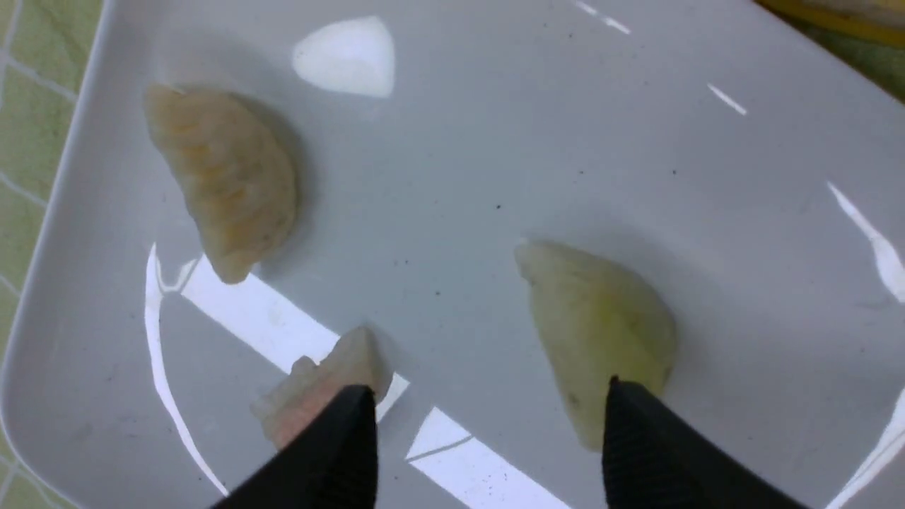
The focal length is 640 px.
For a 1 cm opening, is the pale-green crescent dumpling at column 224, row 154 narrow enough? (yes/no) No.
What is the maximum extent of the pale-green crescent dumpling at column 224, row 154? 4.9 cm.
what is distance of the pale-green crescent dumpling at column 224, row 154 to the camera 17.4 cm.
